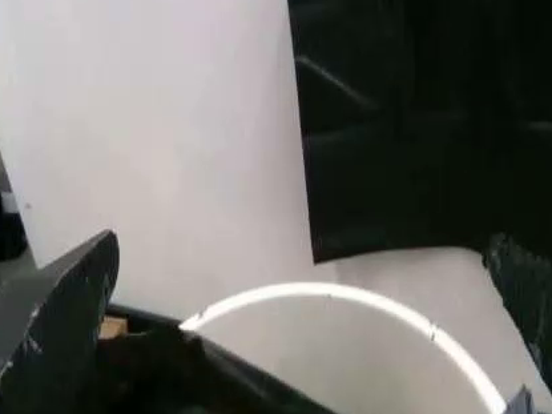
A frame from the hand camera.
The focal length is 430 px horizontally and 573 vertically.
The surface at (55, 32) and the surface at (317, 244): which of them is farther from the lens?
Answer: The surface at (55, 32) is more distant.
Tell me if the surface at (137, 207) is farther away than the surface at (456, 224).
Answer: Yes.
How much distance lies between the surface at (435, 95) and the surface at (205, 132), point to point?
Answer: Looks like 0.287 m.
